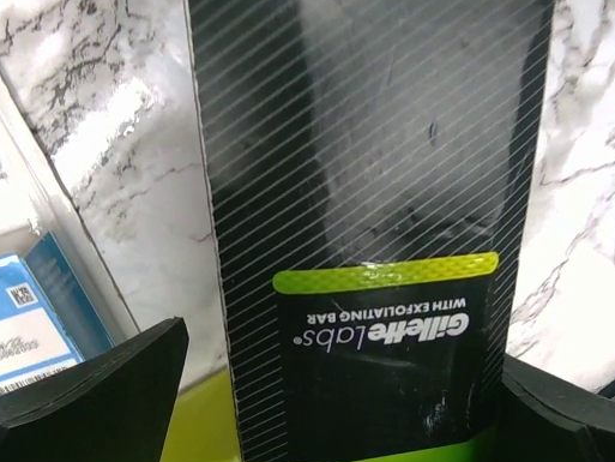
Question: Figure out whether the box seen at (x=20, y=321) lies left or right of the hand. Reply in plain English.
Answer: My answer: left.

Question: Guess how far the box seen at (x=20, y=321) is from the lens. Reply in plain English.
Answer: 14.7 cm, roughly.

